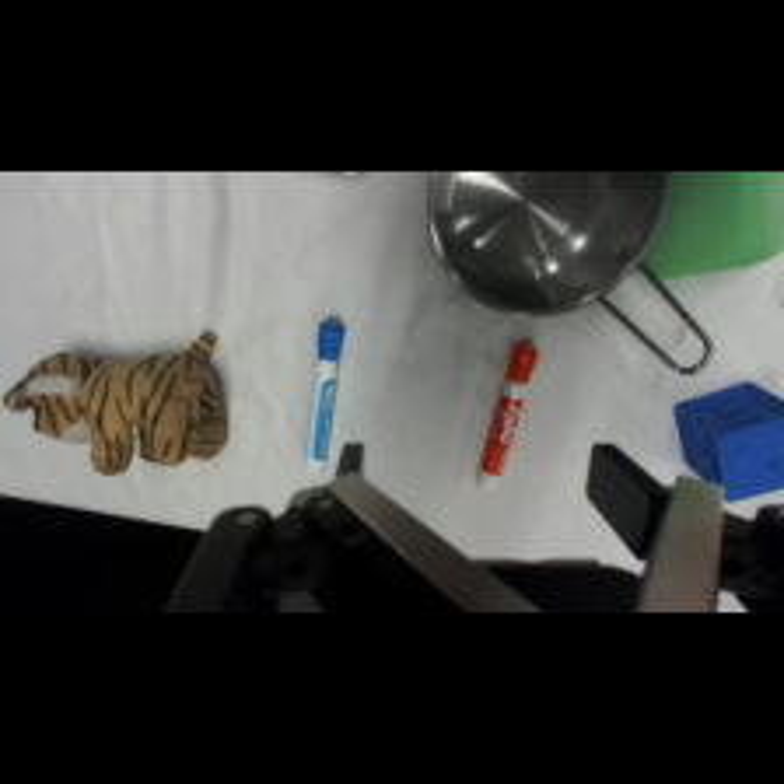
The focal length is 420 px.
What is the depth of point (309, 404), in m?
0.334
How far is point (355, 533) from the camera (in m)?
0.096
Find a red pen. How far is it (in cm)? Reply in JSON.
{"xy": [523, 362], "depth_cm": 29.8}
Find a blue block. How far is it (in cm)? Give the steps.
Pixel: (733, 439)
Opposite edges: (729, 390), (729, 498)
Apparent size = 498 − 390 = 108 px
Real size ≈ 7.8 cm
Distance = focal length × real size ÷ apparent size = 420 × 7.8 ÷ 108 = 30.3 cm
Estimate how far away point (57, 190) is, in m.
0.283
